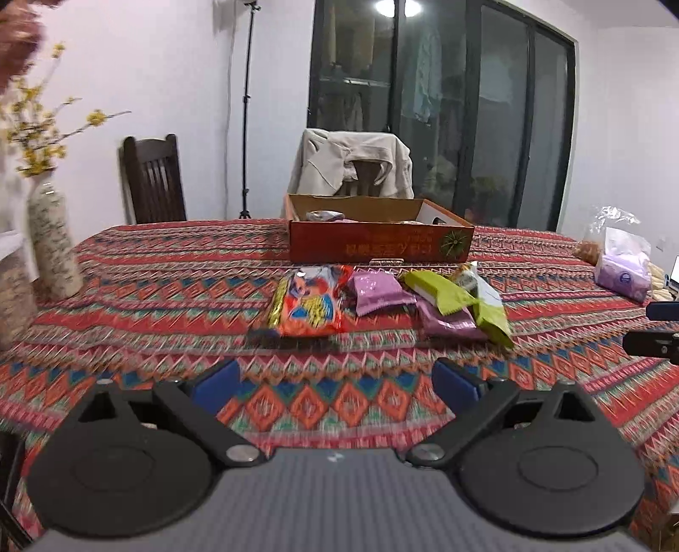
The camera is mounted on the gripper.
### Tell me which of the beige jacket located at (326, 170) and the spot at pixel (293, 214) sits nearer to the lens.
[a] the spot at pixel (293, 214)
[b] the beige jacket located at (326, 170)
[a] the spot at pixel (293, 214)

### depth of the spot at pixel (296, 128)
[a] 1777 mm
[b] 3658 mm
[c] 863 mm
[a] 1777 mm

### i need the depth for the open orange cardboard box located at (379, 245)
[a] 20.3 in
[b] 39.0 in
[a] 20.3 in

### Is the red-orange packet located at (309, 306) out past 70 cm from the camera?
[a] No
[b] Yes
[a] No

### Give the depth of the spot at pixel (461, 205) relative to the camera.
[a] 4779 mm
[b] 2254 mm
[b] 2254 mm

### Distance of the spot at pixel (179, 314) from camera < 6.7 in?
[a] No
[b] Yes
[a] No

